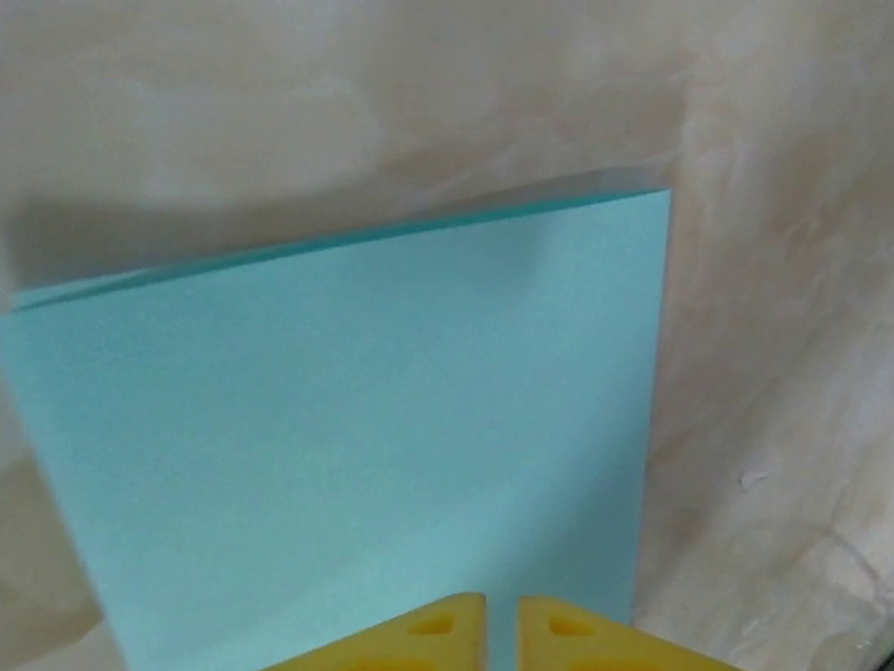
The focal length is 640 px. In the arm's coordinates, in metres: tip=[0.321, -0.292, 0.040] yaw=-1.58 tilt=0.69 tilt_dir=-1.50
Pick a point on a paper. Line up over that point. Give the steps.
Paper: pixel (316, 443)
Going straight down, the gripper lands at: (418, 551)
Gap right in the image ≈ -0.015 m
Gap up in the image ≈ 0.026 m
Image right, in the arm's axes = (cos(yaw), sin(yaw)) = (cos(-1.58), sin(-1.58)) = (-0.009, -1.000)
Image up, in the arm's axes = (-sin(yaw), cos(yaw)) = (1.000, -0.009)
Move = gap right × image right + gap up × image up = -0.015 × (-0.009, -1.000) + 0.026 × (1.000, -0.009) = (0.026, 0.015) m
New position = tip + move = (0.321, -0.292) + (0.026, 0.015) = (0.347, -0.277) m
Length of the move = √(0.026² + 0.015²) = 0.030 m
Lined up already (within 0.02 m)? 0.030 ≥ 0.02, so no
